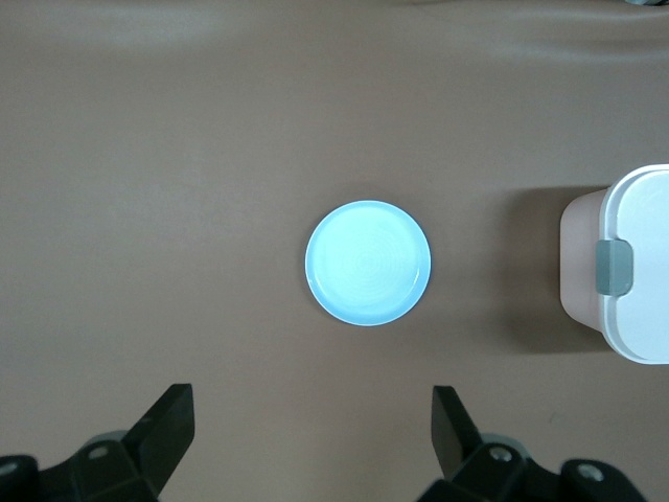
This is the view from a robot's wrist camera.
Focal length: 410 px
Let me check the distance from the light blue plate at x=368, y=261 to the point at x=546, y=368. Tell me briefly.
roughly 33.1 cm
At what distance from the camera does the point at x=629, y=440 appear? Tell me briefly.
64.8 cm or so.
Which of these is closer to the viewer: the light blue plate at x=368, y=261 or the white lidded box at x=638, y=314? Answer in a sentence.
The white lidded box is nearer the lens.
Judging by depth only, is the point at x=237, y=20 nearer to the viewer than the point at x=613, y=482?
No.
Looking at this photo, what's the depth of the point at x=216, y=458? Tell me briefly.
Around 63.1 cm.
